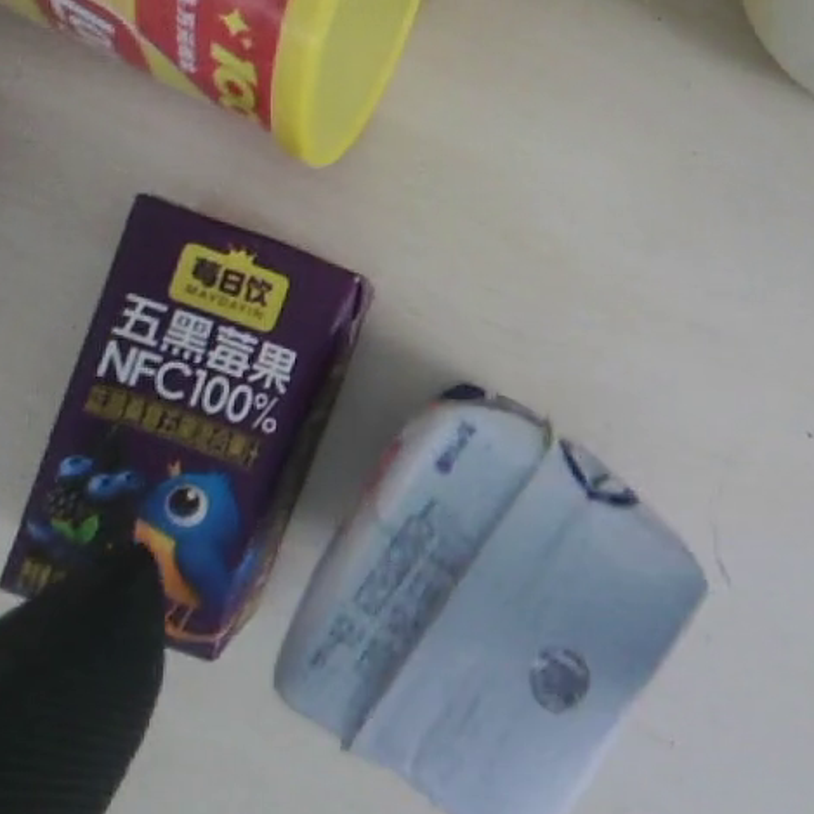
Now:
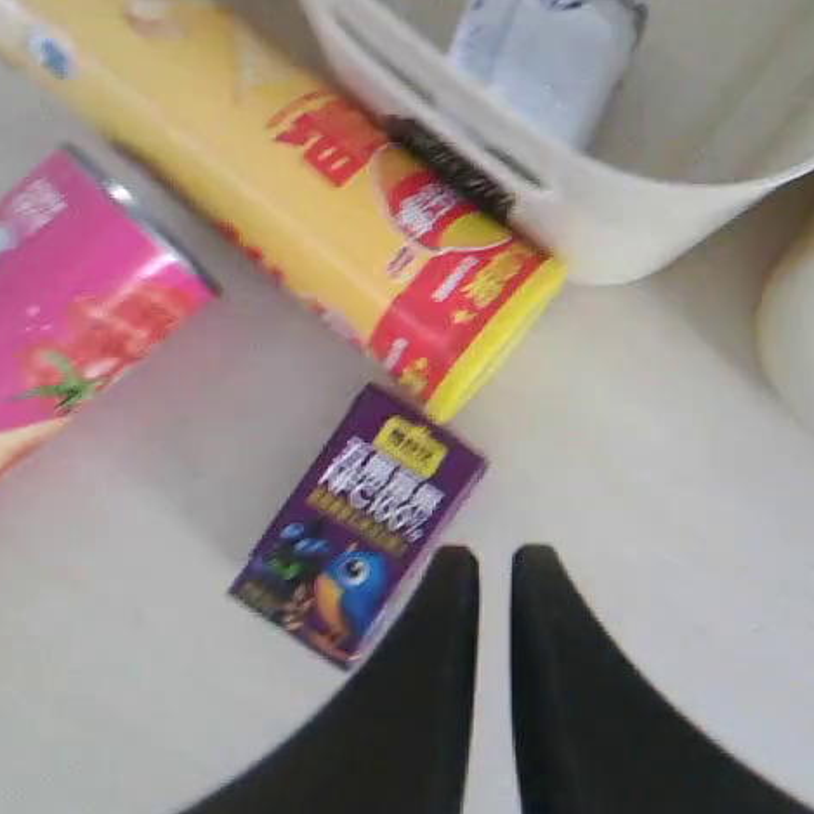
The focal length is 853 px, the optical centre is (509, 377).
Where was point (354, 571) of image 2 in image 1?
[188, 505]
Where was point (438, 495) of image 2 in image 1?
[288, 357]
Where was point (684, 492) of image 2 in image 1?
[668, 260]
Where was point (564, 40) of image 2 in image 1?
out of view
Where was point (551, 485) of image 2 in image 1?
[471, 300]
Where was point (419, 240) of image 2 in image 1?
out of view
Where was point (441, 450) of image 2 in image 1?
[275, 285]
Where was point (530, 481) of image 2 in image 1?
[440, 302]
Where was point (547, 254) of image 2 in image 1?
out of view
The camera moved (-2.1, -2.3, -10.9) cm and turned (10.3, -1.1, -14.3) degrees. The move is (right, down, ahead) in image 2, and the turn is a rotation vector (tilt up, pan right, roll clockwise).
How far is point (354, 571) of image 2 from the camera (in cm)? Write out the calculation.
Match in image 1: (188, 505)
Lens distortion: small
With the camera's turn undone = (188, 505) rotated by (-10.3, 1.1, 14.3) degrees = (154, 579)
Shift in x = 154 − 354 = -200 px
Pixels from centre = 154 − 509 = -355 px
Depth = (focal length × move right − pixels from centre × move ahead) / shift = (853 × (-2.1) − (-355) × (-10.9)) / (-200) = (-1791.3 − 3869.5) / (-200) = -5660.8 / (-200) = 28.3 cm
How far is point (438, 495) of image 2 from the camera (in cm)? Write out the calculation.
Match in image 1: (288, 357)
Lens distortion: small
With the camera's turn undone = (288, 357) rotated by (-10.3, 1.1, 14.3) degrees = (297, 457)
Shift in x = 297 − 438 = -141 px
Pixels from centre = 297 − 509 = -212 px
Depth = (focal length × move right − pixels from centre × move ahead) / shift = (853 × (-2.1) − (-212) × (-10.9)) / (-141) = (-1791.3 − 2310.8) / (-141) = -4102.1 / (-141) = 29.1 cm
